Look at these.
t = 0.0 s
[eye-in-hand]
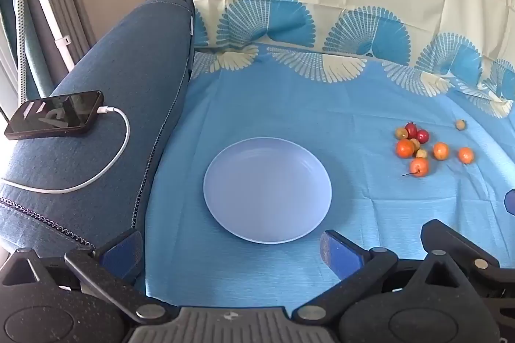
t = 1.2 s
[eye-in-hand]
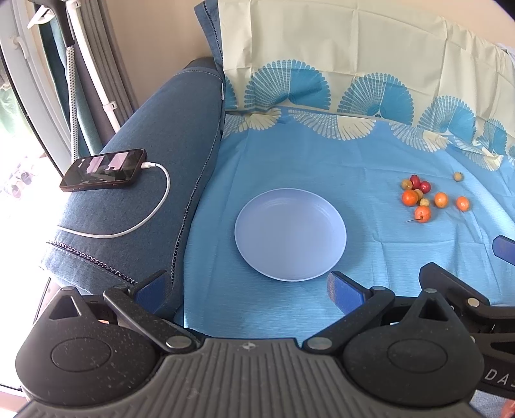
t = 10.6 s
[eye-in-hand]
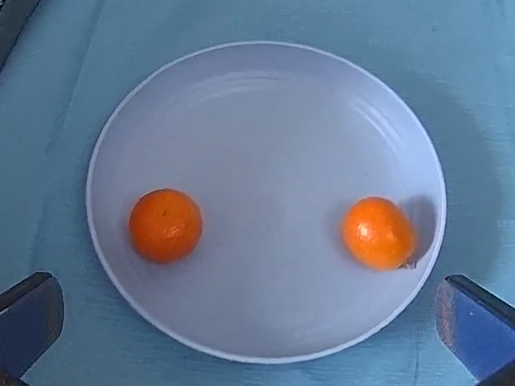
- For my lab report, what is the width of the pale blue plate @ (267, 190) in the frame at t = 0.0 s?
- around 20.1 cm
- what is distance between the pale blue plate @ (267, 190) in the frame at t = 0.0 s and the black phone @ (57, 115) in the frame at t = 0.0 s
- around 33.7 cm
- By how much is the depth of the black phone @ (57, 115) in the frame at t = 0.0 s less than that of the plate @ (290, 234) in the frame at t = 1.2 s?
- 11.6 cm
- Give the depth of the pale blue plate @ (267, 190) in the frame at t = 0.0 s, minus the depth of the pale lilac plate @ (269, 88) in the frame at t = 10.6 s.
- 7.1 cm
